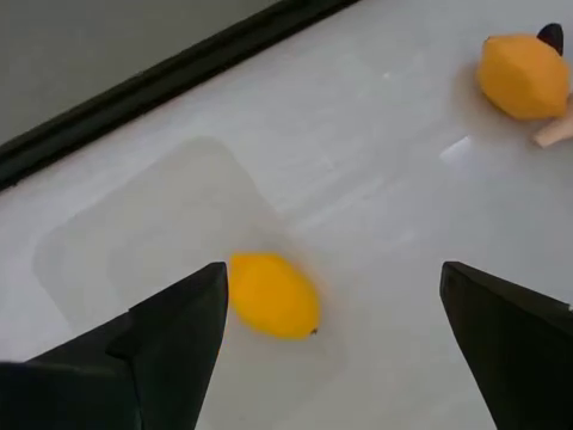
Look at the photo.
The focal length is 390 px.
depth of pixel (408, 296)
=> ~28.4 centimeters
What distance separates pixel (227, 44) from the camera?
=> ~30.2 centimeters
Which one is more in the foreground, pixel (423, 169) or pixel (145, 399)?
=> Pixel (145, 399)
Camera-to-pixel (393, 186) range?
=> ~29.9 centimeters
How far is pixel (393, 186) to pixel (408, 296)?
=> ~8.4 centimeters
distance camera pixel (26, 342)
=> ~26.9 centimeters
I'm wondering how far pixel (145, 399) is from pixel (423, 169).
=> ~28.1 centimeters
Give me the range from the camera to pixel (314, 227).
=> ~29.0 centimeters
